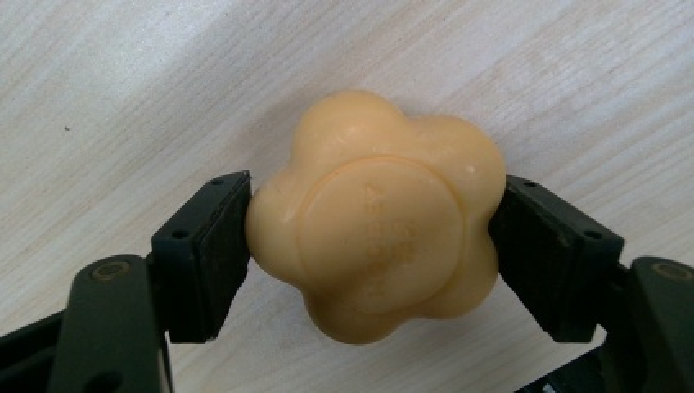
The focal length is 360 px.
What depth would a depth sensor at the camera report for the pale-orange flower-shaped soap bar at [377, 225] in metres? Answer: 0.074m
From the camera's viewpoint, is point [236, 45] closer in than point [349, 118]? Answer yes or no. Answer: no
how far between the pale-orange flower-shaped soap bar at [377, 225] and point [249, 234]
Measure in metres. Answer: 0.031m
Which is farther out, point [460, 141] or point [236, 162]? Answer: point [236, 162]
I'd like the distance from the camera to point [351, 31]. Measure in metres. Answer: 0.101m
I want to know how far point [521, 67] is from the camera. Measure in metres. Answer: 0.102m
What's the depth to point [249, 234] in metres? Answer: 0.083m
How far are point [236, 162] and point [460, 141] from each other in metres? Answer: 0.069m
